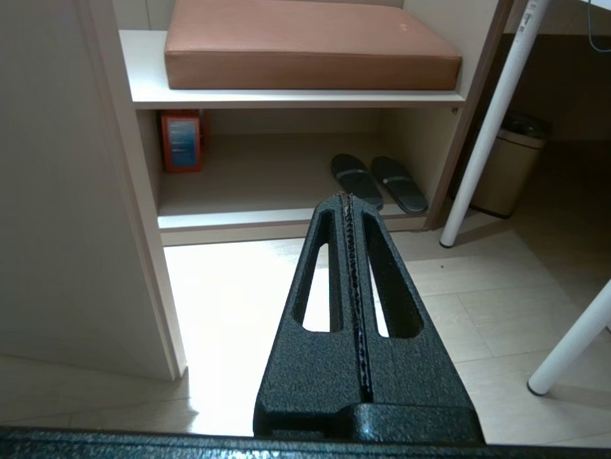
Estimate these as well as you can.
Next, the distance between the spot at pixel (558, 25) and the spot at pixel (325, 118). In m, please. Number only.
0.753

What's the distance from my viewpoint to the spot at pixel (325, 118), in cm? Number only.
148.7

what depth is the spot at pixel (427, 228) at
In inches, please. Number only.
50.0

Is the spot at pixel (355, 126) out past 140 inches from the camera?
no

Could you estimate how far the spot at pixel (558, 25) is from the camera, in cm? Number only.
94.6

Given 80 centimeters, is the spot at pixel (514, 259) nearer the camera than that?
no

